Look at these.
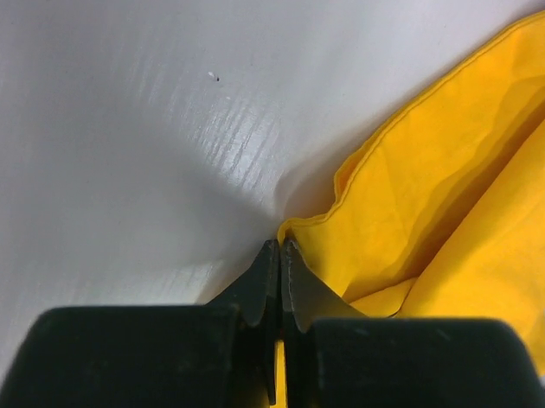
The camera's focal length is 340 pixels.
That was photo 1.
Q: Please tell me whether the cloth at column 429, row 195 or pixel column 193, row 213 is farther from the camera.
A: The cloth at column 429, row 195
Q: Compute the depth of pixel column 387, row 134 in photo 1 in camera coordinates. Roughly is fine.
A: 143 millimeters
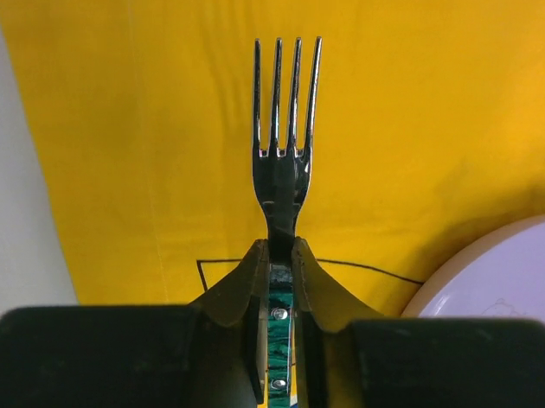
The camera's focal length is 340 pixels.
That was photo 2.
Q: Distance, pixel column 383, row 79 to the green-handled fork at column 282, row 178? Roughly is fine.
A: 75 millimeters
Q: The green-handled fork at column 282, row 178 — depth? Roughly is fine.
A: 128 millimeters
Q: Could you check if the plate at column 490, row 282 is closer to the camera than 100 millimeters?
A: No
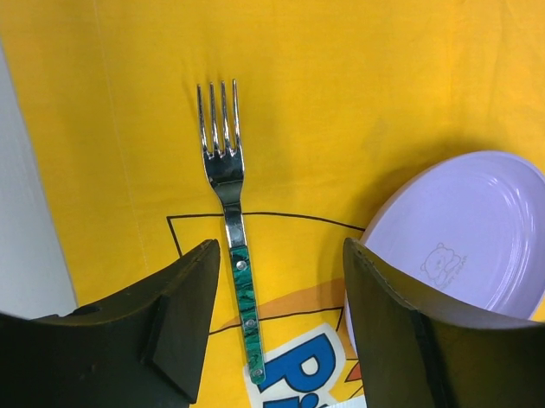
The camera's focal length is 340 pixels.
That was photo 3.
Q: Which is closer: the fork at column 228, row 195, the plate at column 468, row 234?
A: The fork
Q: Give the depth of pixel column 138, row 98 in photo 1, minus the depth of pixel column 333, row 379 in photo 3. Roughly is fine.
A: -178 millimeters
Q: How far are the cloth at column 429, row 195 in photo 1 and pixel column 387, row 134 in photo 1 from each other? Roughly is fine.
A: 43 millimeters
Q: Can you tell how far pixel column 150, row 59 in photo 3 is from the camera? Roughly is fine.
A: 180 millimeters
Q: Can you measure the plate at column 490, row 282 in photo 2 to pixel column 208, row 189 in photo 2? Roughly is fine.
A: 193 millimeters
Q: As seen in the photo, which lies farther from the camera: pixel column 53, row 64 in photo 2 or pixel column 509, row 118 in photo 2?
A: Pixel column 509, row 118 in photo 2
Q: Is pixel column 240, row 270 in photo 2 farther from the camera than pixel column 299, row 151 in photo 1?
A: No
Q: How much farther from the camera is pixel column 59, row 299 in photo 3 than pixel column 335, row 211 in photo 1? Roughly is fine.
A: 59 millimeters
